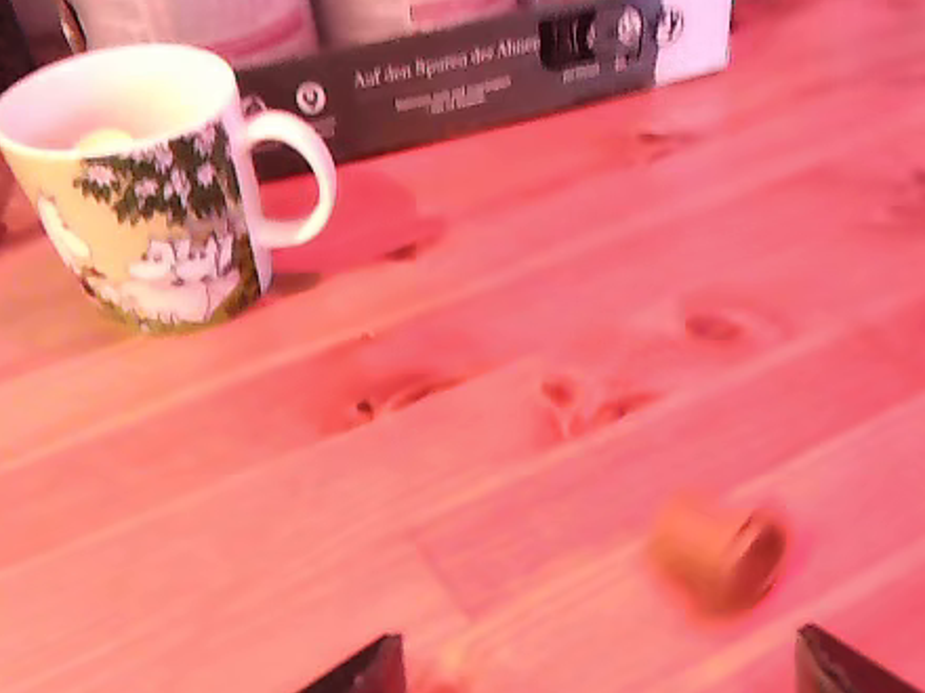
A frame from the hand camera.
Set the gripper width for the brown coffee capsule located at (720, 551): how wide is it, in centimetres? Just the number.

3.8

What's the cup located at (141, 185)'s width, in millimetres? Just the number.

93

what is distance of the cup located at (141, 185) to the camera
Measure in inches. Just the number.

12.4

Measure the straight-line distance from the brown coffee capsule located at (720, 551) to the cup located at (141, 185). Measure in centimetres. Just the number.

22.3

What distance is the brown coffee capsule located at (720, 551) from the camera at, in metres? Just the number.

0.284

